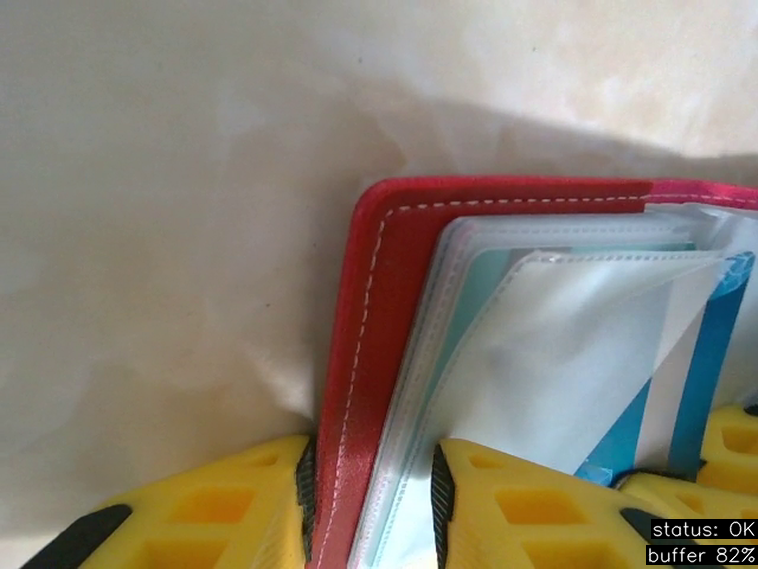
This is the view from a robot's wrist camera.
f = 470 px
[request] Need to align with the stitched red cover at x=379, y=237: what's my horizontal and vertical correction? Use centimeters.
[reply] right 0.0 and up 4.9
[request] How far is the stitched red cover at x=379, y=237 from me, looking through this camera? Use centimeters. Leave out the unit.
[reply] 6.7
